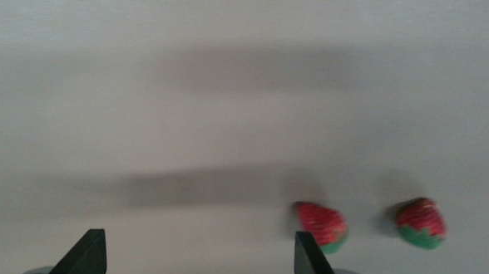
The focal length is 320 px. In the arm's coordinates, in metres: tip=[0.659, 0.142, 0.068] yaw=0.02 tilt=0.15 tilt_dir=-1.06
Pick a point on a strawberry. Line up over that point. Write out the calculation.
Strawberry: at (421, 227)
Going straight down, the gripper lands at: (202, 180)
Offset right in the image ~ 0.156 m
Offset up in the image ~ -0.034 m
Image right, in the arm's axes = (cos(yaw), sin(yaw)) = (cos(0.02), sin(0.02)) = (1.000, 0.020)
Image up, in the arm's axes = (-sin(yaw), cos(yaw)) = (-0.020, 1.000)
Move = offset right * image right + offset up * image up = 0.156 * (1.000, 0.020) + (-0.034) * (-0.020, 1.000) = (0.157, -0.031) m
Target = tip + move = (0.659, 0.142) + (0.157, -0.031) = (0.816, 0.111) m
Distance to move = sqrt(0.157**2 + (-0.031)**2) = 0.160 m
Lined up already (within 0.02 m)? 0.160 >= 0.02, so no
